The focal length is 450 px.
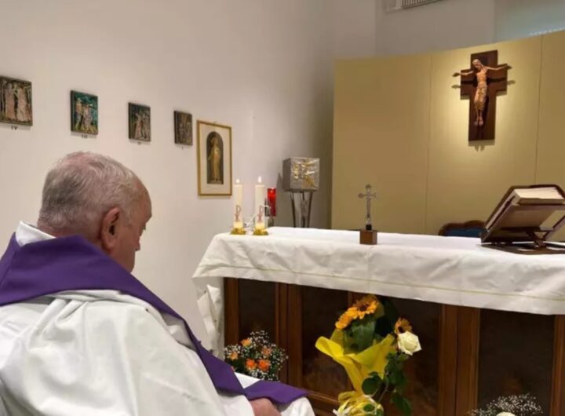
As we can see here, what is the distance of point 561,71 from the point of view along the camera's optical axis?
11.9 ft

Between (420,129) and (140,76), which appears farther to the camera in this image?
(420,129)

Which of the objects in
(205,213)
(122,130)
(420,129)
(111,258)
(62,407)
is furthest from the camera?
(420,129)

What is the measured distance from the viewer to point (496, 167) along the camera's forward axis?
3973 mm

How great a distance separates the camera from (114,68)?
273 centimetres

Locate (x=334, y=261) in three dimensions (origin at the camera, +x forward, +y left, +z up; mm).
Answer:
(2111, -246, -254)

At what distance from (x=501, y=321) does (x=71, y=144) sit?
7.61 feet

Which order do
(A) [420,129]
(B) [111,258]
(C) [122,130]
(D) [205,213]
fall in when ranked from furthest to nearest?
(A) [420,129] > (D) [205,213] > (C) [122,130] > (B) [111,258]

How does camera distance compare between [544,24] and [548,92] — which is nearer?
[548,92]

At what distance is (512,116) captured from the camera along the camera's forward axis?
3891 mm

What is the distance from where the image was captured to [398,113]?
4.41 meters

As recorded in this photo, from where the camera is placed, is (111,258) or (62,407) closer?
(62,407)

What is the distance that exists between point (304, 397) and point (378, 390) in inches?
21.7

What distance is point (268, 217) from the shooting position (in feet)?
10.1

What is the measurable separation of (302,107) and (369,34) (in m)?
1.37

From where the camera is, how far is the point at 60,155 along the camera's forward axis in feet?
8.02

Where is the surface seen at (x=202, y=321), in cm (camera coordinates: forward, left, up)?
(347, 62, -88)

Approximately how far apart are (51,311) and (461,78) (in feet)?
13.2

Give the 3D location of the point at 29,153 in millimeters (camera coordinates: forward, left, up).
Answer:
(2289, 1294, 279)

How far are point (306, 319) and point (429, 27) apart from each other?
13.1 feet

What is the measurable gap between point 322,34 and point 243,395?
4.62 m

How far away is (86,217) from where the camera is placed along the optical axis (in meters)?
1.07

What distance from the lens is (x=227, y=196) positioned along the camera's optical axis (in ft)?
12.4
